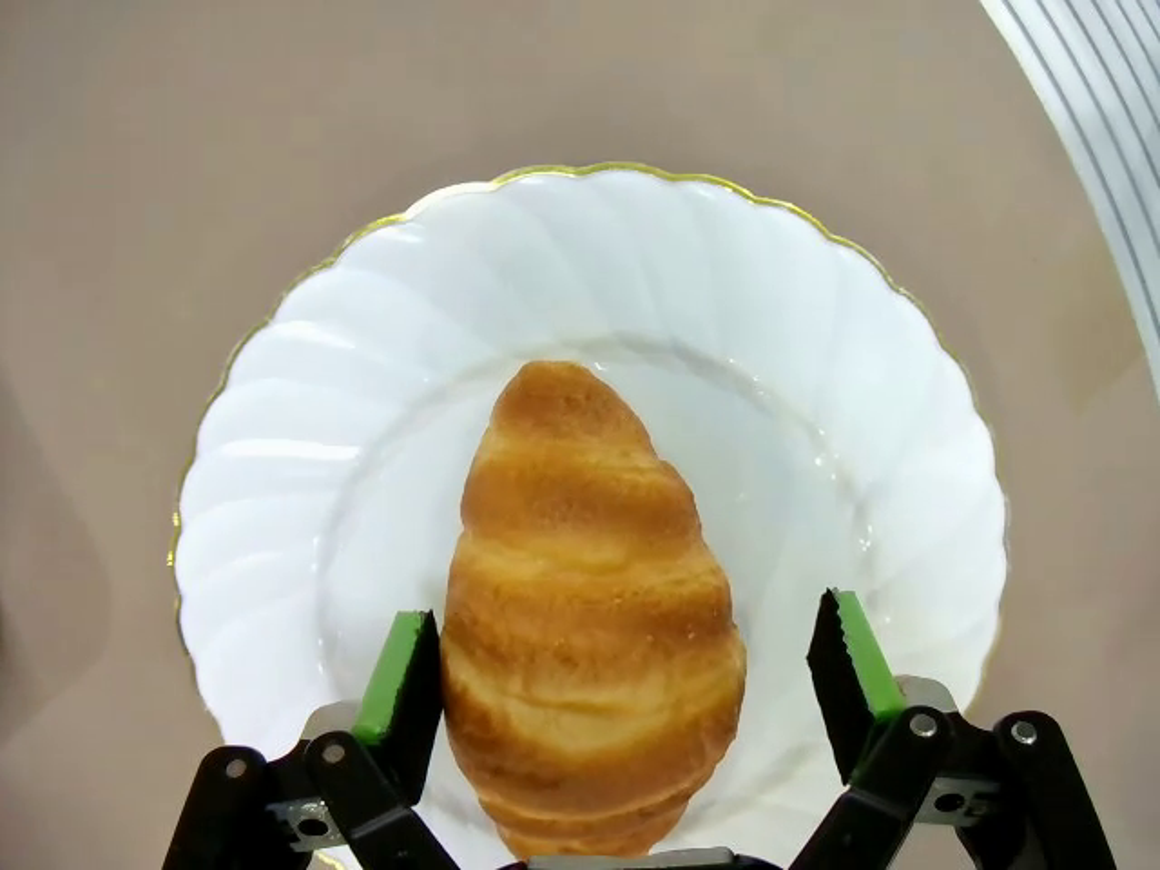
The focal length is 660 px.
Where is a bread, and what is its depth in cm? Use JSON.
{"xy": [593, 653], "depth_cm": 11.9}
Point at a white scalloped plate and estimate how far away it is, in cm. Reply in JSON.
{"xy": [783, 372], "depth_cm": 14.8}
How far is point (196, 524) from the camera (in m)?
0.145
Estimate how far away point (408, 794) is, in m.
0.103
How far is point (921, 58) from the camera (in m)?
0.147
